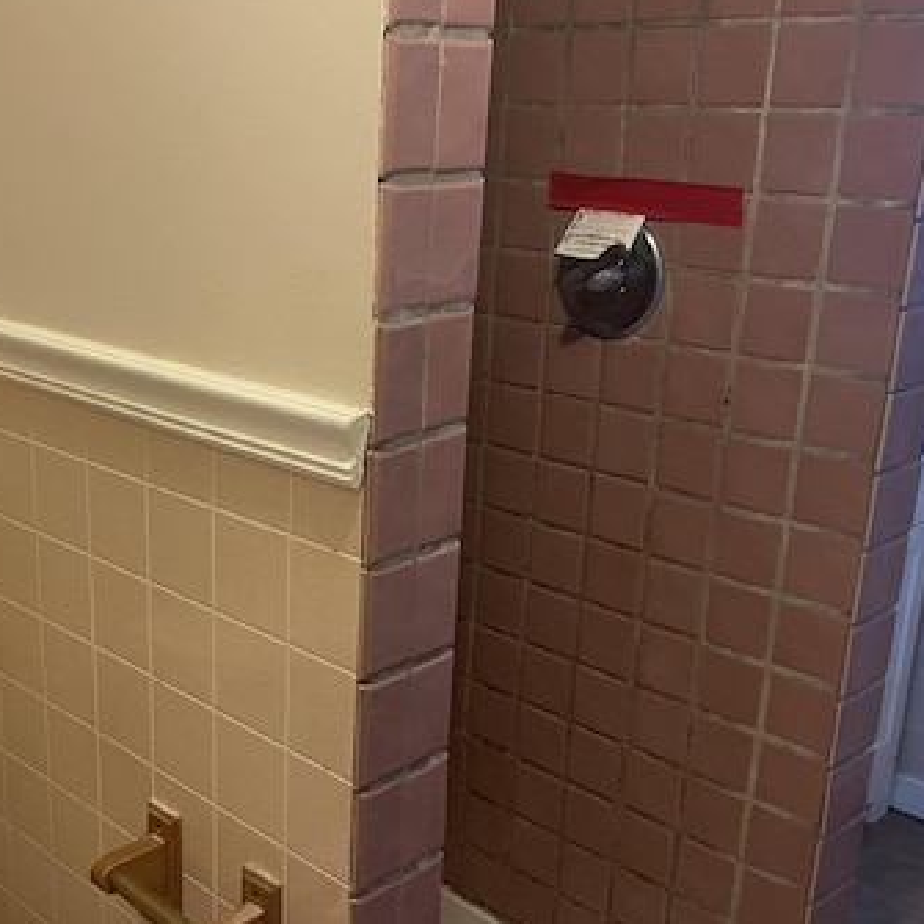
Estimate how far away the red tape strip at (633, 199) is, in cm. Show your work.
Edge pixels: (547, 192), (744, 208)
Actual size ≈ 25.2 cm
Apparent size = √((744 − 547)² + (208 − 192)²) = 198 px
Focal length ≈ 1340 px
Depth = focal length × actual size / apparent size = 1340 × 25.2 / 198 = 170.5 cm
